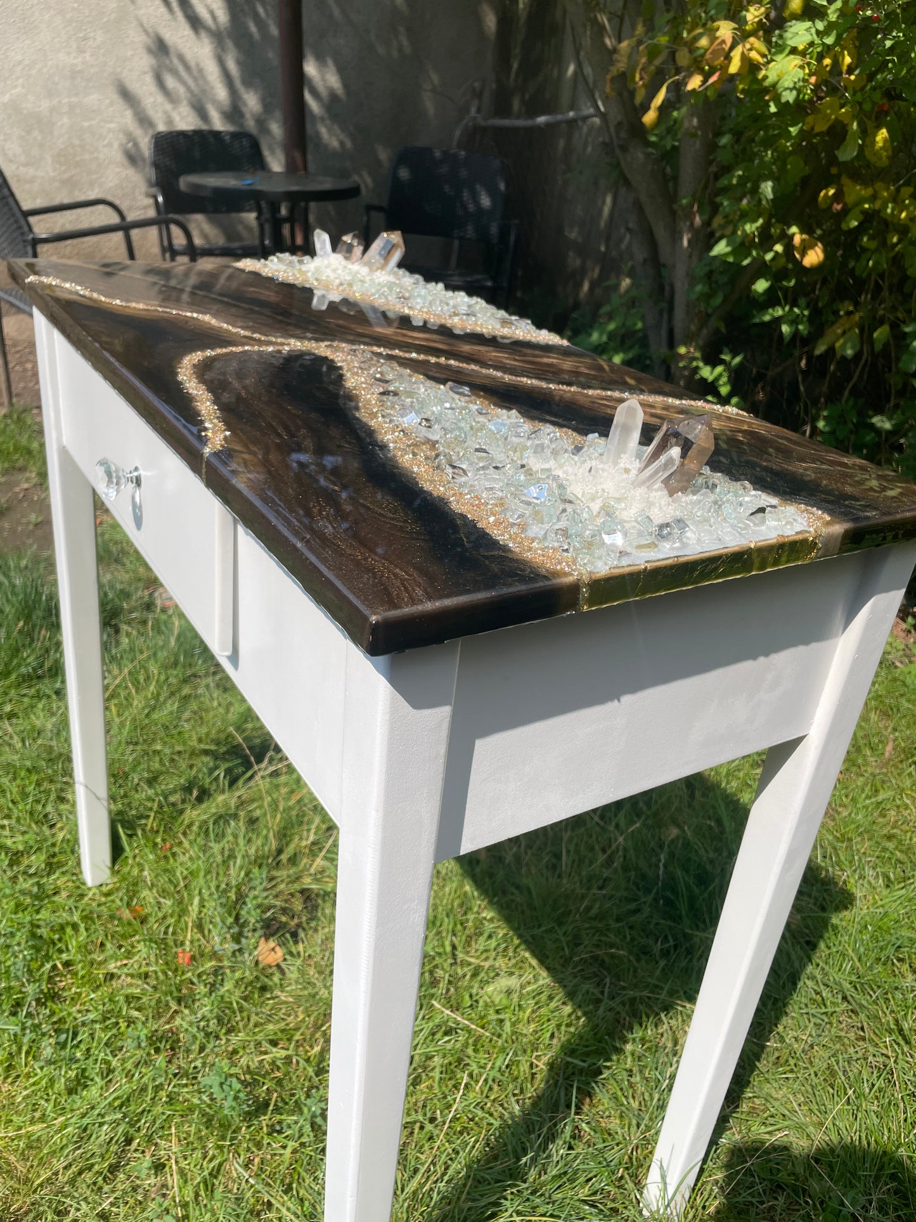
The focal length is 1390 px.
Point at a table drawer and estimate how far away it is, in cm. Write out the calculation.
Pixel: (158, 501)
Opposite edges: (55, 333), (231, 650)
Size in the image = √((231 − 55)² + (650 − 333)²) = 363 px
Real size ≈ 42.9 cm
Distance = focal length × real size ÷ size in the image = 1390 × 42.9 ÷ 363 = 164.3 cm
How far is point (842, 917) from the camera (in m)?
2.429
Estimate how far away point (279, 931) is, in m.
2.407
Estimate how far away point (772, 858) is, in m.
1.660
